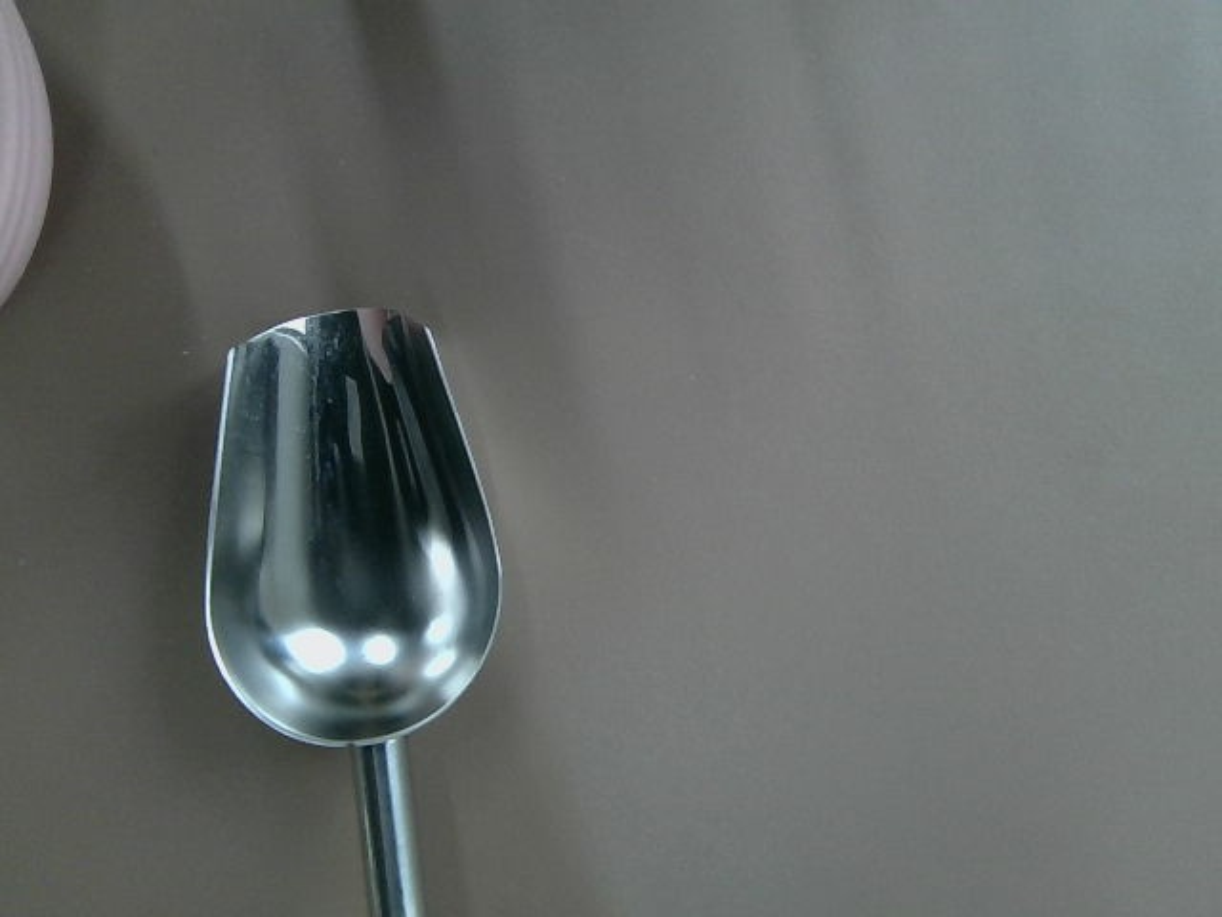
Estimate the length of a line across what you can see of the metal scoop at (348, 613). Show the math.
True size ≈ 9.6 cm
Edges: (209, 613), (497, 613)
Apparent size = 497 − 209 = 288 px
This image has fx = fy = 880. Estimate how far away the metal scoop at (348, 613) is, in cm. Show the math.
Depth = focal length × true size / apparent size = 880 × 9.6 / 288 = 29.3 cm
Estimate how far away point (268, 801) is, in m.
0.337
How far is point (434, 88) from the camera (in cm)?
32.0
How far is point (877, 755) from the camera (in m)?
0.341
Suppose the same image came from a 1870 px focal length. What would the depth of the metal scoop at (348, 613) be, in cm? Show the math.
Depth = focal length × true size / apparent size = 1870 × 9.6 / 288 = 62.3 cm
